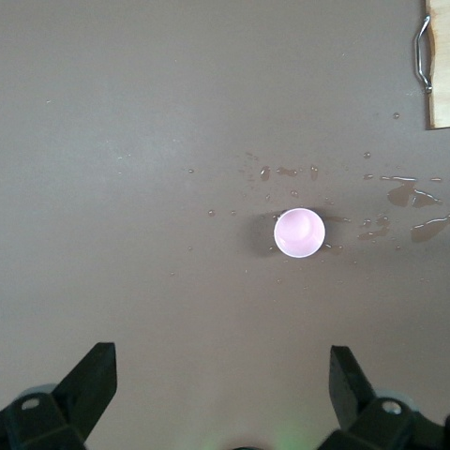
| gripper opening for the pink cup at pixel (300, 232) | 80mm |
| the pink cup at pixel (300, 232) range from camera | 592mm |
